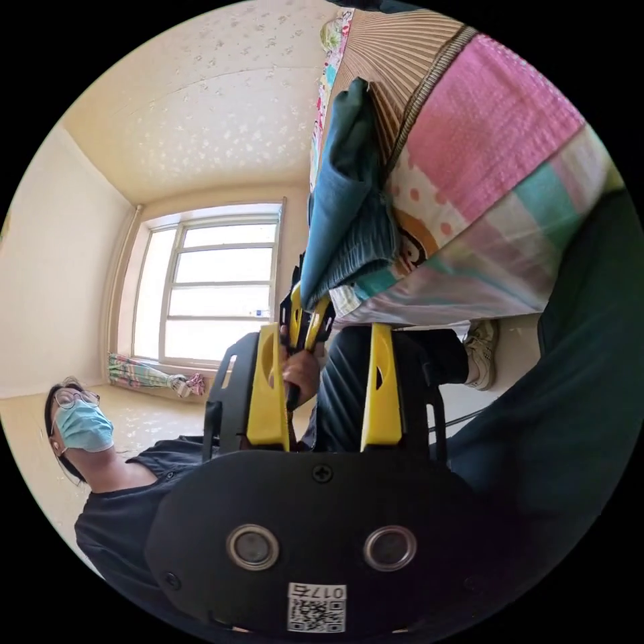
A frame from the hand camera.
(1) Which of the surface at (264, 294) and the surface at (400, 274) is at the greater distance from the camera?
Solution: the surface at (264, 294)
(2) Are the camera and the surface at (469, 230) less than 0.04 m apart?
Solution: no
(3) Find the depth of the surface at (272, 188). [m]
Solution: 1.66 m
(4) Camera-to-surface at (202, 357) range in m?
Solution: 1.66 m
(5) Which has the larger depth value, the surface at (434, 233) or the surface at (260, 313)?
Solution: the surface at (260, 313)
